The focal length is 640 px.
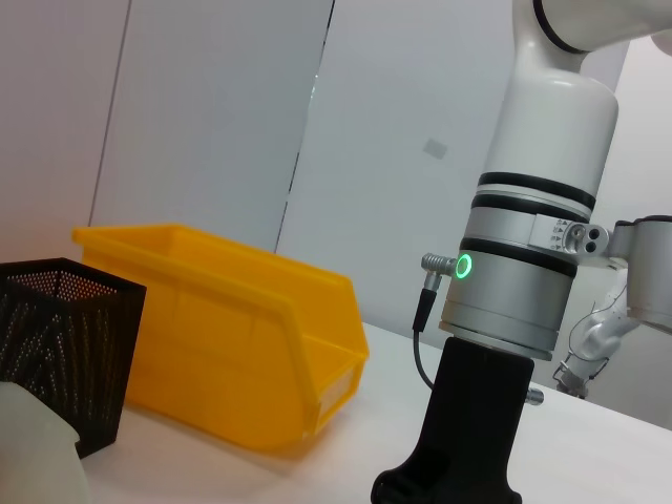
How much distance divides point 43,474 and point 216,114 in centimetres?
50.7

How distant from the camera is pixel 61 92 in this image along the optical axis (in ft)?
1.719

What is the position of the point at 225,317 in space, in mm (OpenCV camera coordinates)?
(-74, 45, 453)

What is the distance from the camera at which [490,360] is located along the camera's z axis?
1.074 ft

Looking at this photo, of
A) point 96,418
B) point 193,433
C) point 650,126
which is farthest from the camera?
point 650,126

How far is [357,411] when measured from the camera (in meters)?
0.591

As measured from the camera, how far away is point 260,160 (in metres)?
0.867

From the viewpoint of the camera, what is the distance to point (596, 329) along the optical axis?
6.354 ft

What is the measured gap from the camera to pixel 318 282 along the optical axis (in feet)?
1.846

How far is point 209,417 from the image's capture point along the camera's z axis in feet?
1.540

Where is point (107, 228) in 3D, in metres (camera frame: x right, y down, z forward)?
(-0.178, -0.021, 0.517)

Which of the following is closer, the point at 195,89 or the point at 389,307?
the point at 195,89

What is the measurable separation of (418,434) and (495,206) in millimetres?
304

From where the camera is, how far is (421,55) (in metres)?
0.890

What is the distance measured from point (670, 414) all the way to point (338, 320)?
2134 millimetres

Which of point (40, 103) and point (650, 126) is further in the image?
point (650, 126)

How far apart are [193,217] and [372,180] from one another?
0.949ft

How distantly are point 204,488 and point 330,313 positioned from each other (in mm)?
201

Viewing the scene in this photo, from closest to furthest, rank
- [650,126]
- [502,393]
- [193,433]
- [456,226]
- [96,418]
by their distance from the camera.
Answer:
[502,393] < [96,418] < [193,433] < [456,226] < [650,126]

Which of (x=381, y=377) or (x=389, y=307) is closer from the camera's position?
(x=381, y=377)

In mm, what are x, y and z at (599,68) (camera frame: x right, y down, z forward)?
(344, -238, 825)

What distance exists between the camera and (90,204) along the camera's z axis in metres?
0.592
